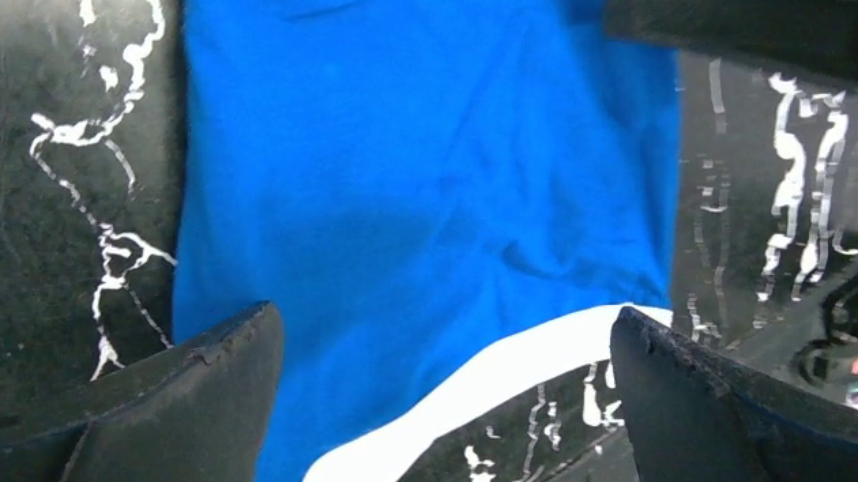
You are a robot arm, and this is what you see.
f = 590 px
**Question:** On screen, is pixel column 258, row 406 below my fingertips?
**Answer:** Yes.

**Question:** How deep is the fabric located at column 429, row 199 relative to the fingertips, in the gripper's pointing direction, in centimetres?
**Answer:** 4.6 centimetres from the fingertips.

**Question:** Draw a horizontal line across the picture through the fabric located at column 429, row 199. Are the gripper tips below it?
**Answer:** Yes.

